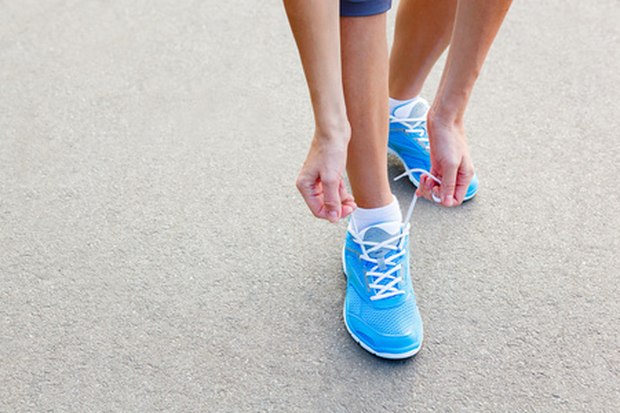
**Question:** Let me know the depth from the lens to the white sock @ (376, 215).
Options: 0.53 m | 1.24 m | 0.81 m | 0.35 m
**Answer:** 1.24 m

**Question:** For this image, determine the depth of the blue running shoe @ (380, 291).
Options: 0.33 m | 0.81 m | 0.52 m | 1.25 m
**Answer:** 1.25 m

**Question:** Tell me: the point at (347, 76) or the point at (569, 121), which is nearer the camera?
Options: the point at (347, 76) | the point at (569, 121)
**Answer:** the point at (347, 76)

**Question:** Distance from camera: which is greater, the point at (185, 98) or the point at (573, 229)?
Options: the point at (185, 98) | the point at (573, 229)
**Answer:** the point at (185, 98)

